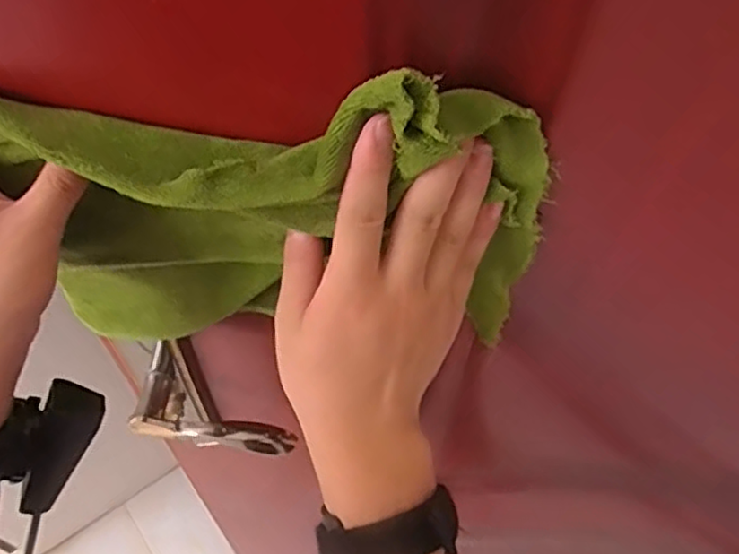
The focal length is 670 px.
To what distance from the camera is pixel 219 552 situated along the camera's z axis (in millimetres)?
1382

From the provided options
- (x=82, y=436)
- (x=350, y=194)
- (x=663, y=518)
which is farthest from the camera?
(x=663, y=518)

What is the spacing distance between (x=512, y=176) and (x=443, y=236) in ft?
0.128

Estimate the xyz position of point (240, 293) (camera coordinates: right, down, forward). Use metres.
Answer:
(-0.072, 0.009, 0.375)

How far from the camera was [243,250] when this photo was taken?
339mm

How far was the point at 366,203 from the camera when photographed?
10.97 inches

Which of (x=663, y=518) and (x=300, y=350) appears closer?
(x=300, y=350)

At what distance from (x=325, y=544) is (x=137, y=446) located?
3.678 feet

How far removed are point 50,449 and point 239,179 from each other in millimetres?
196

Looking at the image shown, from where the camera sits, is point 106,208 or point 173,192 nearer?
point 173,192

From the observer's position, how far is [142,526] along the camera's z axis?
1403mm

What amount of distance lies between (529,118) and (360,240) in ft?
0.273

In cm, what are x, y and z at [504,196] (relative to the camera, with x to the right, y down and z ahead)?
(5.9, -3.5, 29.7)

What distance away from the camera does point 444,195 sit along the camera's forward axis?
0.283 m

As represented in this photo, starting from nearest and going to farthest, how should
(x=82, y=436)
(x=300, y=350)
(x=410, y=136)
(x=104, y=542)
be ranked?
(x=410, y=136), (x=300, y=350), (x=82, y=436), (x=104, y=542)

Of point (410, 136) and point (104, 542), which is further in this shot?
point (104, 542)

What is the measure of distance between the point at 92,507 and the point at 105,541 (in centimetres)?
8.4

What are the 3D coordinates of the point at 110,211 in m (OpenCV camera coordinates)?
(-0.134, -0.034, 0.342)

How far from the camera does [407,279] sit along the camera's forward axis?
0.299 m

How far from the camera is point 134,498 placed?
1.424m

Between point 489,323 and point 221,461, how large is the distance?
3.132 ft

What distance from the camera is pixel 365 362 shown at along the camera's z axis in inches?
12.13

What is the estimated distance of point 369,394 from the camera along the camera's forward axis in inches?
12.34
